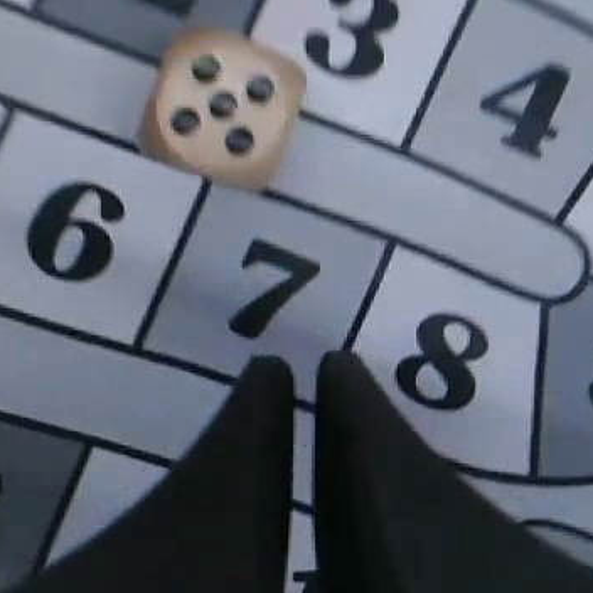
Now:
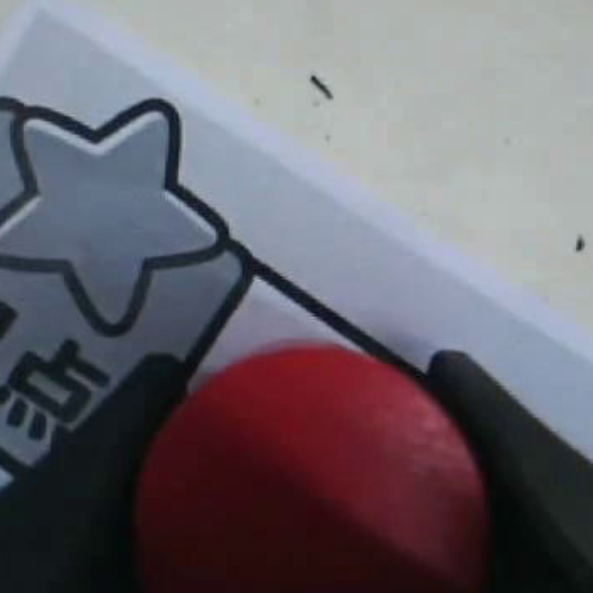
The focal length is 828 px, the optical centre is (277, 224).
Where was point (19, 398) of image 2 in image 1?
out of view
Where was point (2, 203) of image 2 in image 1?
out of view
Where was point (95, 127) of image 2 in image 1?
out of view
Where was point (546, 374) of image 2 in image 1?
out of view
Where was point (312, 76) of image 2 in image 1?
out of view
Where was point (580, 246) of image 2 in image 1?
out of view
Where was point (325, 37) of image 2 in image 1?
out of view
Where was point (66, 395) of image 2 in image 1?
out of view
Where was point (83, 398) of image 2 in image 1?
out of view
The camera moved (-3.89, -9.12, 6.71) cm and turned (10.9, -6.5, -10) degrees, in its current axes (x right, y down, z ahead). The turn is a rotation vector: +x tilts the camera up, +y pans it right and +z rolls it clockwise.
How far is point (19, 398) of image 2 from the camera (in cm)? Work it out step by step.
Match in image 1: out of view, so can't triangulate
Depth ≈ 13.4 cm
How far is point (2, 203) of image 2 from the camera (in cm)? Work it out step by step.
Match in image 1: out of view, so can't triangulate
Depth ≈ 13.8 cm
